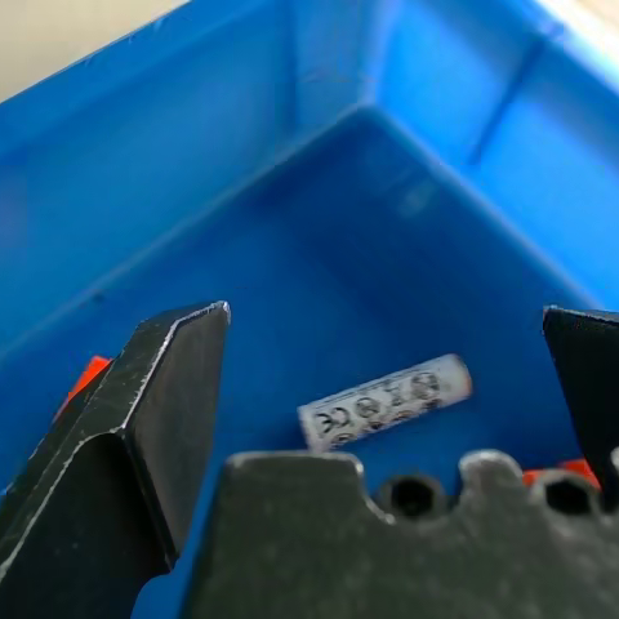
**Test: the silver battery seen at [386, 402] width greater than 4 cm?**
No

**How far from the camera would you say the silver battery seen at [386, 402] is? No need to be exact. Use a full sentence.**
In this image, the depth of the silver battery seen at [386, 402] is roughly 17 cm.

